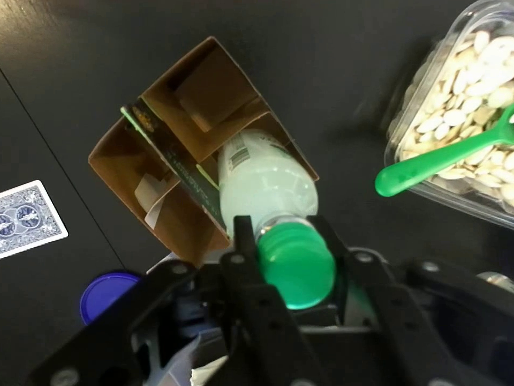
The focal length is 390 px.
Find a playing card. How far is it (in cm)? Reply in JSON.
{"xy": [13, 219], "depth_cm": 40.4}
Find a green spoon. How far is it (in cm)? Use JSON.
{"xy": [406, 173], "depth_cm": 28.5}
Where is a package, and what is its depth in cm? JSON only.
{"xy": [178, 169], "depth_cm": 20.2}
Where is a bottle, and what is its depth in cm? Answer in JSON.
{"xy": [268, 192], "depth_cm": 18.8}
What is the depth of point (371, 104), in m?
0.348
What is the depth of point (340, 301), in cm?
13.5
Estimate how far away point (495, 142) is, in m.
0.301
